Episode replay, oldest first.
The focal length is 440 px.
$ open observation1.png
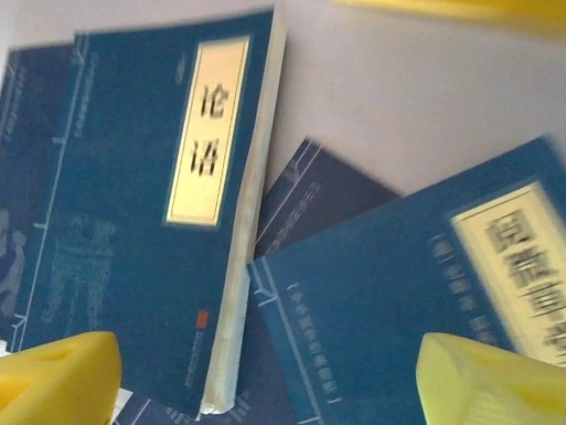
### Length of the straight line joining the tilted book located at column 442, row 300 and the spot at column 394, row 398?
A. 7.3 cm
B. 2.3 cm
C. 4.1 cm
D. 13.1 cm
C.

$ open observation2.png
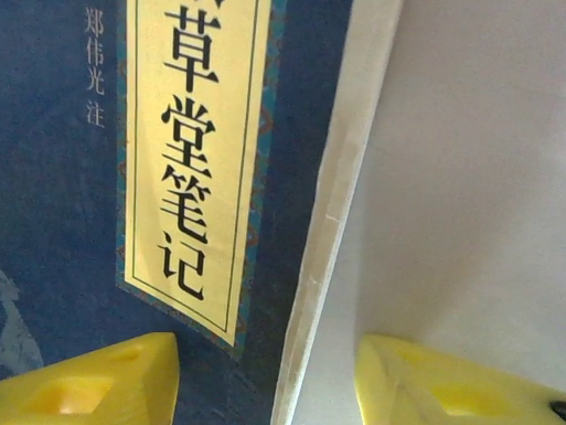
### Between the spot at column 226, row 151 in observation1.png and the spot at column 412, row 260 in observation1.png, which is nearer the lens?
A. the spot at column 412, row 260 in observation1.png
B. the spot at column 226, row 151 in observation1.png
A.

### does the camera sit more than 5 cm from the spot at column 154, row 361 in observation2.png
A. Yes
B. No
A.

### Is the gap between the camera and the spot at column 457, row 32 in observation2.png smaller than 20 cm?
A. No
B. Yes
B.

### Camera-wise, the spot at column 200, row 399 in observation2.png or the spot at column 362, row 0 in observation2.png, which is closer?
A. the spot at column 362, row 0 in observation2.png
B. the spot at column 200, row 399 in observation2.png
A.

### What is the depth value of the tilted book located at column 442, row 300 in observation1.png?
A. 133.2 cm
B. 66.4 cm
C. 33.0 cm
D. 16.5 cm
D.

